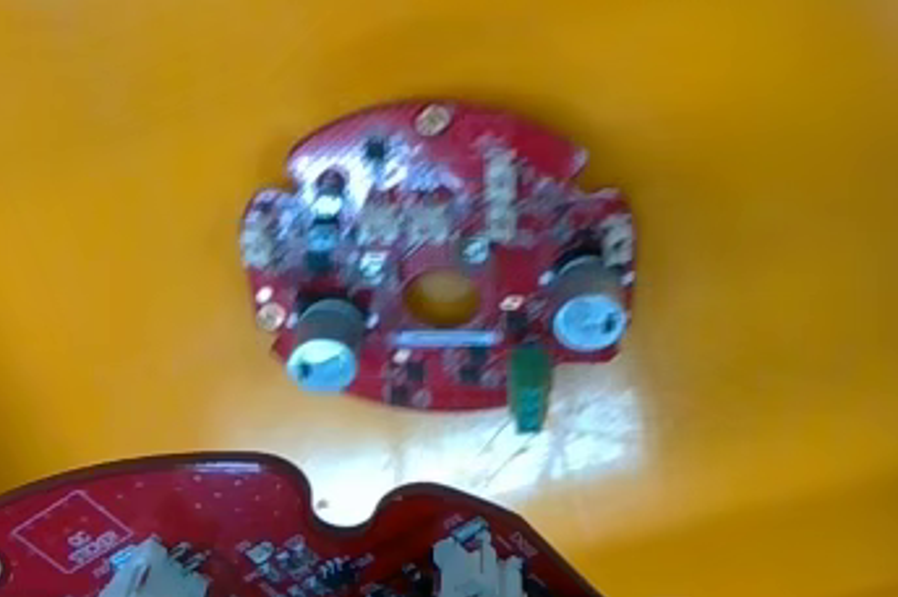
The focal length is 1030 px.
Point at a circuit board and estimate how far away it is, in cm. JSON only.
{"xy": [345, 272], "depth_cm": 24.0}
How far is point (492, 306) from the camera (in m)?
0.244
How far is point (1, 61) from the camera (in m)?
0.229
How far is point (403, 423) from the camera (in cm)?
26.7
